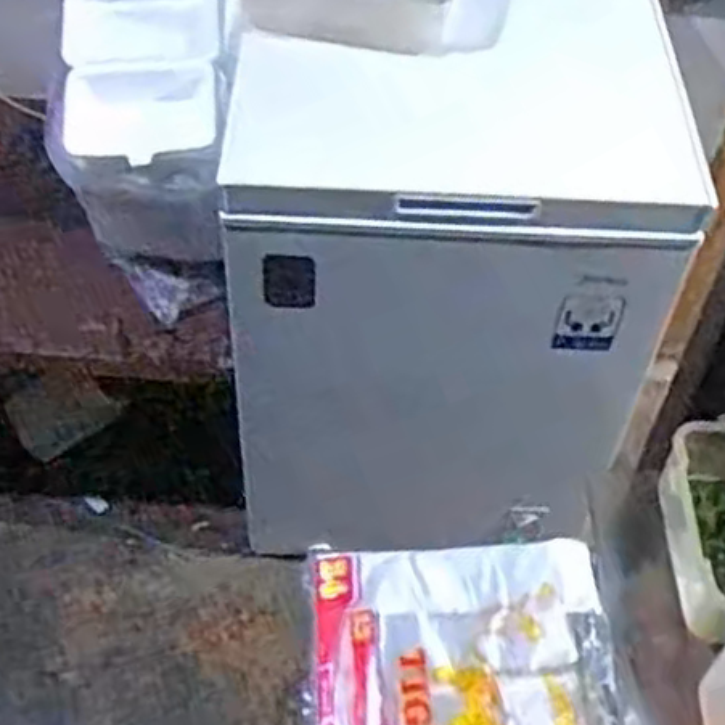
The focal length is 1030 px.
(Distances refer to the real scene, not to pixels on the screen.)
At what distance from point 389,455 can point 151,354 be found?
0.408m

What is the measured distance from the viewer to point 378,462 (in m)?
1.607

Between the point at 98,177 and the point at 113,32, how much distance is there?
249 mm

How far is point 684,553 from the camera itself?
23.78 inches

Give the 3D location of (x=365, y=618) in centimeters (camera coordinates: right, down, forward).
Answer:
(0.3, 18.1, 74.5)

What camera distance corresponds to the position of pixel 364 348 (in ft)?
4.539

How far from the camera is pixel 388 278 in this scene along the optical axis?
1250 millimetres

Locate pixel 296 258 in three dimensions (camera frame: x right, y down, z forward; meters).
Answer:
(-0.078, -0.124, 1.218)

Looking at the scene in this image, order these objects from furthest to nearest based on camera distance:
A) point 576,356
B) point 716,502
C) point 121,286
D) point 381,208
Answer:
point 121,286
point 576,356
point 381,208
point 716,502

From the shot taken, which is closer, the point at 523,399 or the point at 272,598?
the point at 523,399

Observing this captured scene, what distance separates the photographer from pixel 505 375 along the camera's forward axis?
1395mm

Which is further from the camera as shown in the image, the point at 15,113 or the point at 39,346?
the point at 15,113

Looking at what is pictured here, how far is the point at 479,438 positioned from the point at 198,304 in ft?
1.502

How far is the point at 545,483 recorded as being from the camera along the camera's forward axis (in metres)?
1.593

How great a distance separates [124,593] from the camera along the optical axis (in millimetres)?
1746

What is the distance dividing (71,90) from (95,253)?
0.307 m

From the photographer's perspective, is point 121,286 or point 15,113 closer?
point 121,286

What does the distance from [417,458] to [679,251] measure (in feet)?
1.905

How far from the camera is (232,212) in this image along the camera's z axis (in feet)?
3.817

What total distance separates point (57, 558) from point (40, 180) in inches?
26.59

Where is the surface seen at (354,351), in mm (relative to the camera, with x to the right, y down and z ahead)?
(-11, -16, 1394)

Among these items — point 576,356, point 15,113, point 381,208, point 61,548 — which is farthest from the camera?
point 61,548

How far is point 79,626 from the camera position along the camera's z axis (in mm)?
1729
